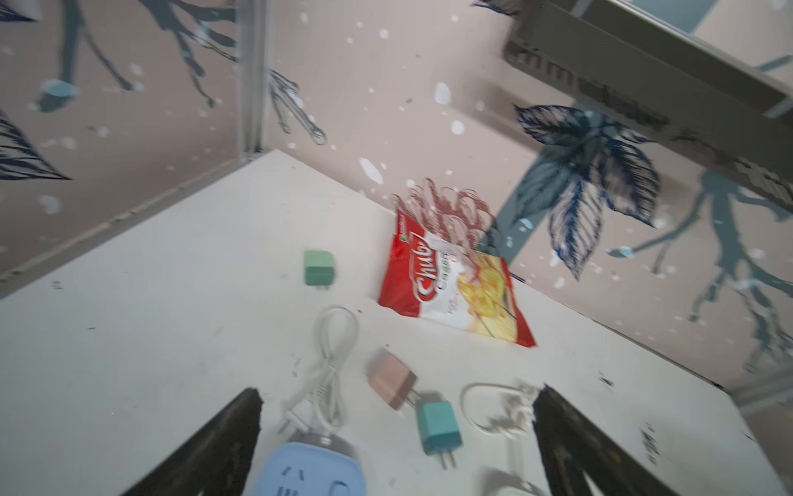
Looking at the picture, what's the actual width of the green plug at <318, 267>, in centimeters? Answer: Measured across, the green plug at <318, 267> comes to 4.3 centimeters.
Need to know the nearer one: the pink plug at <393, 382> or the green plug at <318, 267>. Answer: In the comparison between the pink plug at <393, 382> and the green plug at <318, 267>, the closer to the camera is the pink plug.
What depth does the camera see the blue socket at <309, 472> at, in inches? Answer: From the lens, the blue socket at <309, 472> is about 9.8 inches away.
